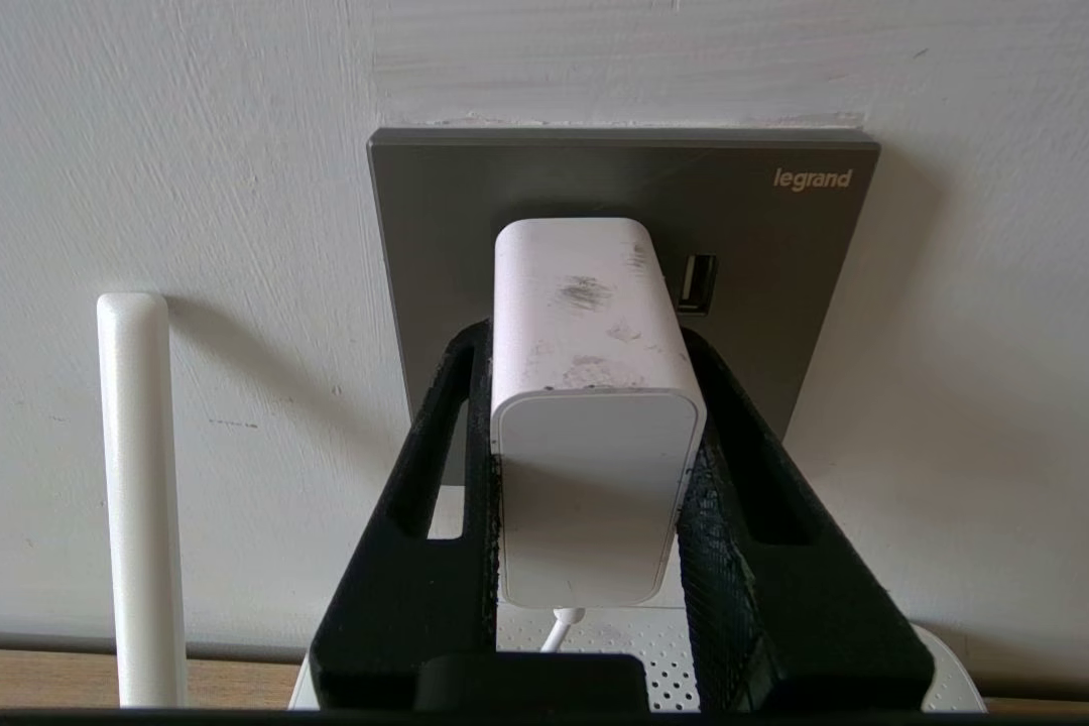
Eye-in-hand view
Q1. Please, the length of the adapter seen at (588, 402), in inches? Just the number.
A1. 2.8

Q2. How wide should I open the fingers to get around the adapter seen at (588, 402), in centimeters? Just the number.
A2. 3.0

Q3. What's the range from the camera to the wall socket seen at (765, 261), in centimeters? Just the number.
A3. 12.4

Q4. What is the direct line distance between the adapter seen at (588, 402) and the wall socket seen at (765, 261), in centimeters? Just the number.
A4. 5.7

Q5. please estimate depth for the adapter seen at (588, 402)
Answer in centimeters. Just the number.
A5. 8.9

